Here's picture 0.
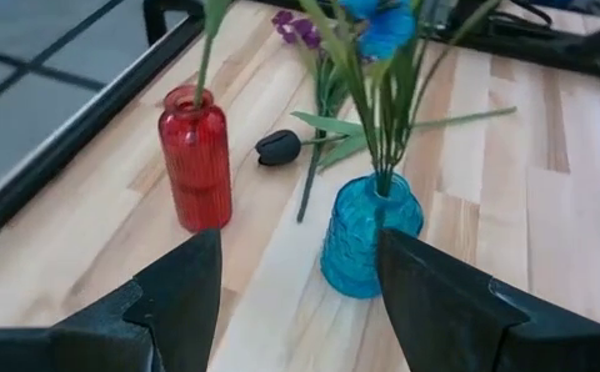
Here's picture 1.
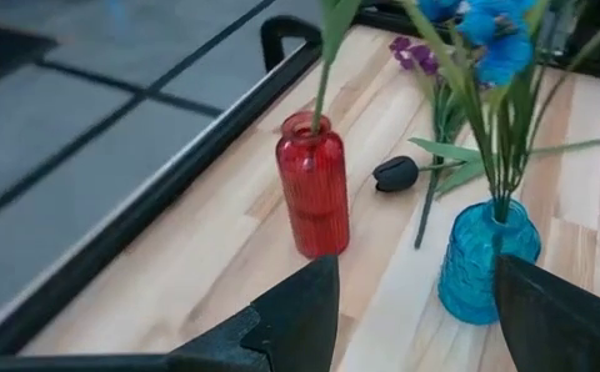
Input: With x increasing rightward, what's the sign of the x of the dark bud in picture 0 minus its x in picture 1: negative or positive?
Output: negative
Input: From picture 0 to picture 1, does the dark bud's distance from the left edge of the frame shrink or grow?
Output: grow
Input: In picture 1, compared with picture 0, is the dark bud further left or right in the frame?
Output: right
